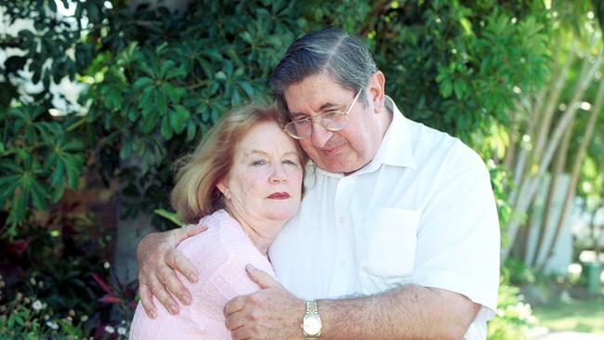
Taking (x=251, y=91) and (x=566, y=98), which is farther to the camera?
(x=566, y=98)

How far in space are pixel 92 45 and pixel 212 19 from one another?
2.06 feet

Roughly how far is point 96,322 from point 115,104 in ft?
4.39

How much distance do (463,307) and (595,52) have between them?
7.22m

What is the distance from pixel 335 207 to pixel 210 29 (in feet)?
5.57

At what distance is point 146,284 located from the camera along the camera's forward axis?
2.77m

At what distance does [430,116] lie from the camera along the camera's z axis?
15.4 ft

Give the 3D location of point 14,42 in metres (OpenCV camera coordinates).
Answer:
(-1.50, -0.67, 4.62)

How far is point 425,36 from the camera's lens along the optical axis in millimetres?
4711

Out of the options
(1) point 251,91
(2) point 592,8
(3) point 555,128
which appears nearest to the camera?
(1) point 251,91

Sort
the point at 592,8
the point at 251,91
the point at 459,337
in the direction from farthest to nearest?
the point at 592,8 > the point at 251,91 > the point at 459,337

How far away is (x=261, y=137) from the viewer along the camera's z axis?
2.86 meters

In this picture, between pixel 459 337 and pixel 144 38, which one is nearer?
pixel 459 337

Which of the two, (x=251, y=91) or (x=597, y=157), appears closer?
(x=251, y=91)

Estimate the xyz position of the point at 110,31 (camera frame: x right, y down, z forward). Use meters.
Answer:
(-0.97, -0.70, 4.48)

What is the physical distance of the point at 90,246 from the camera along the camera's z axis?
557 centimetres

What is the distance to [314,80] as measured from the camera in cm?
273

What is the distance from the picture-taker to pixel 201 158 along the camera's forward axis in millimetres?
2969

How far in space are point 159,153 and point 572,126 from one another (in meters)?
8.33

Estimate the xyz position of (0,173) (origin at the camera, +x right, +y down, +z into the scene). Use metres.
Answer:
(-1.41, 0.02, 4.14)

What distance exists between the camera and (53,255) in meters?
5.37

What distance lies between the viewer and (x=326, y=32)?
9.23 feet

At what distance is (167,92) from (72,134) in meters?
0.65
